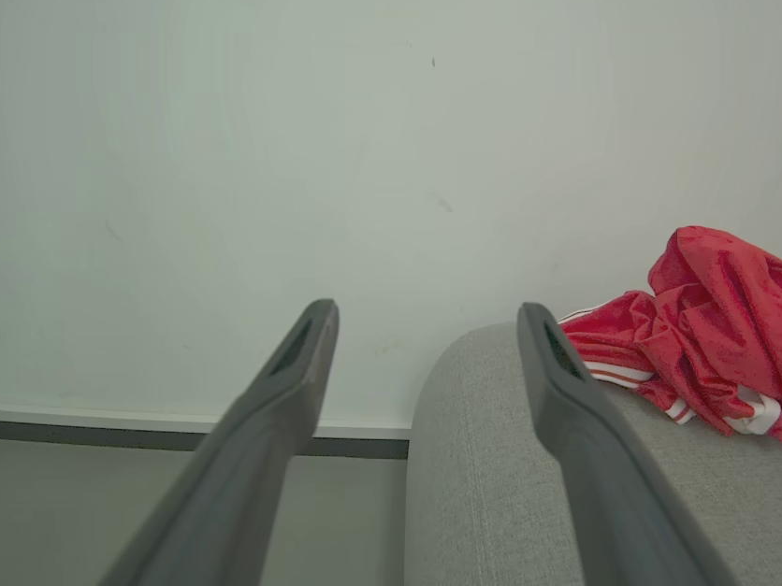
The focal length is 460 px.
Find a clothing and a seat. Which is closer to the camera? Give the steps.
Clothing: pixel (726, 334), depth ≈ 29.6 cm
Seat: pixel (773, 493), depth ≈ 26.5 cm
Compare the depths: 26.5 < 29.6
Closer: seat
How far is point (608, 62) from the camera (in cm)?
51.8
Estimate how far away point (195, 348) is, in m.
0.664
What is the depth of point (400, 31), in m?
0.503
